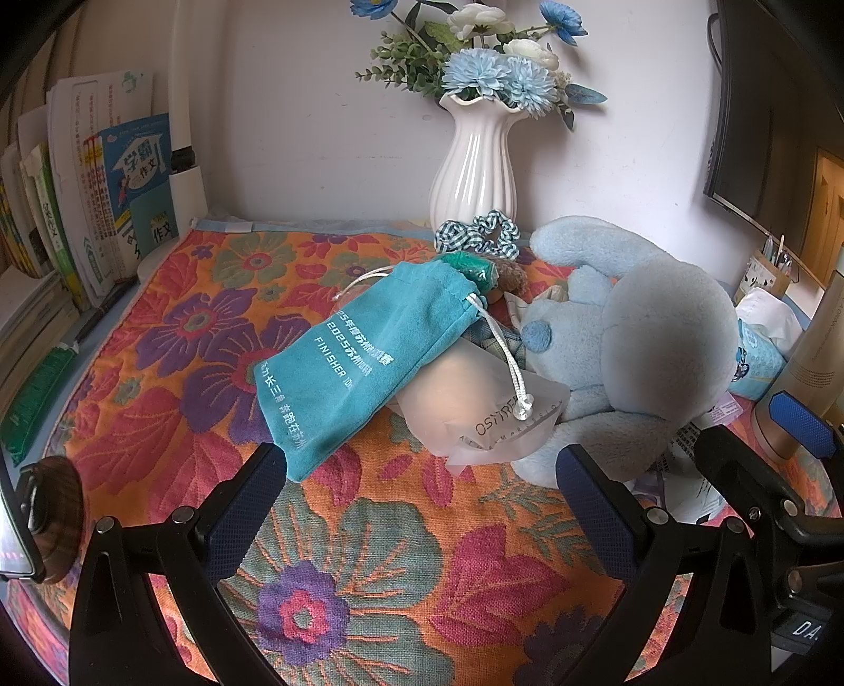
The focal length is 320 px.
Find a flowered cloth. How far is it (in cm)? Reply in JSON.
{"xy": [370, 554], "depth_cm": 11.4}
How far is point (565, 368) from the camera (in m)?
0.139
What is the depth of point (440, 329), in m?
0.147
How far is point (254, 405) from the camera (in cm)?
16.6
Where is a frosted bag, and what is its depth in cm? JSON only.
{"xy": [475, 407], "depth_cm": 13.1}
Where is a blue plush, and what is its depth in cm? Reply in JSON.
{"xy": [633, 359], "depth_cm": 10.1}
